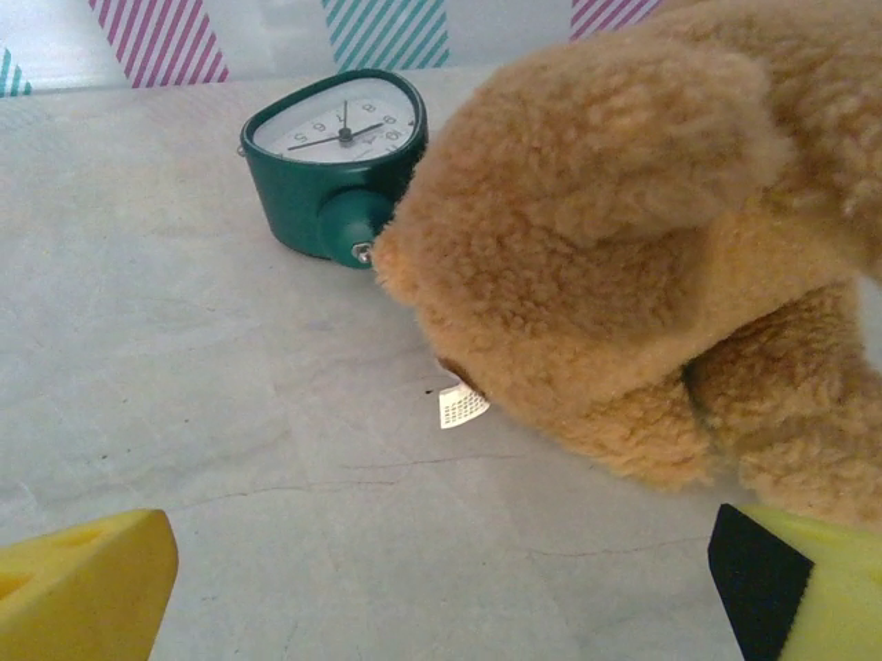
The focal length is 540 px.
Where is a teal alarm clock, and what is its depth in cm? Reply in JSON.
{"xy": [332, 152], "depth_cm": 23.4}
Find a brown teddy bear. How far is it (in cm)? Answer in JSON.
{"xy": [631, 240], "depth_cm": 11.7}
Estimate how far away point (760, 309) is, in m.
0.141
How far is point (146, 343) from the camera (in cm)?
24.1
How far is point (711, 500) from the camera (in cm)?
16.9
